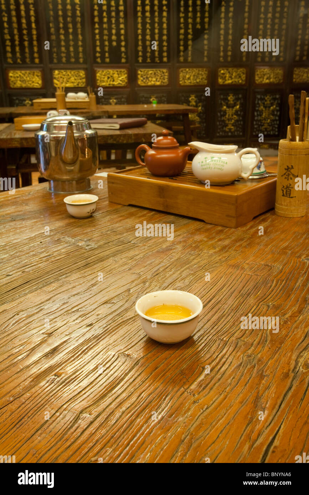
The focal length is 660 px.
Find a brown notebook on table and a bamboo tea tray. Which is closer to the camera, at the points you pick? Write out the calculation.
Brown notebook on table: pixel (117, 123), depth ≈ 234.9 cm
Bamboo tea tray: pixel (193, 196), depth ≈ 125.8 cm
Comparison: 125.8 < 234.9
Answer: bamboo tea tray
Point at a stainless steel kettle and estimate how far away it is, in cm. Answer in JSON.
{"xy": [67, 153], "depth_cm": 136.7}
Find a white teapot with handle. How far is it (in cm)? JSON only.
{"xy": [221, 163], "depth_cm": 124.4}
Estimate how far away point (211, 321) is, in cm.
92.7
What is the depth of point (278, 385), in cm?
82.6
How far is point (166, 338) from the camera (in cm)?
87.6
